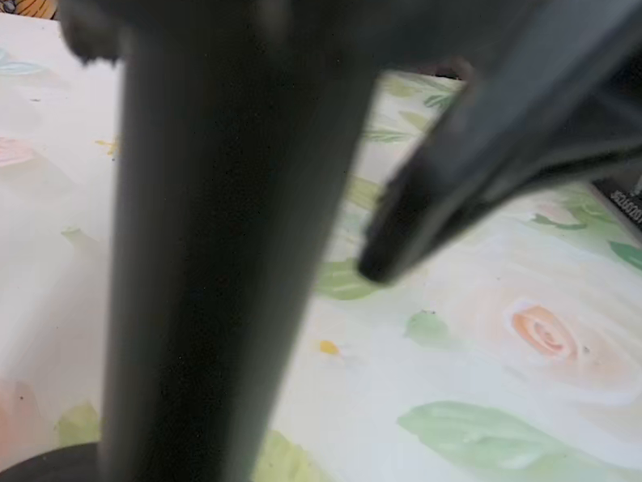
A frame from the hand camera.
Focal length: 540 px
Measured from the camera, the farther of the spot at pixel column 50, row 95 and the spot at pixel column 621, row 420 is the spot at pixel column 50, row 95.
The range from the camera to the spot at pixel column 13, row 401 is 14.9 centimetres.
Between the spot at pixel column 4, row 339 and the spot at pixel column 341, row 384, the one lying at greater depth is the spot at pixel column 341, row 384.
